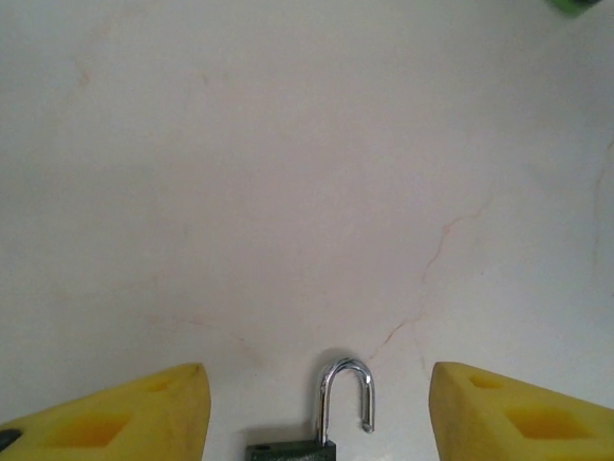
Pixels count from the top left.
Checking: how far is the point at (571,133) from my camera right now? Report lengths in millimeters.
245 millimeters.
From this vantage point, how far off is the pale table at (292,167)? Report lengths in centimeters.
17.5 centimeters.
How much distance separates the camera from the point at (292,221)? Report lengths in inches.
Around 6.7 inches.
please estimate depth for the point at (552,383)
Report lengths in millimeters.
Roughly 204 millimeters from the viewpoint.
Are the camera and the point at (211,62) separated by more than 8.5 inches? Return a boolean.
false
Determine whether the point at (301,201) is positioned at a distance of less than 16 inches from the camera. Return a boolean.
true
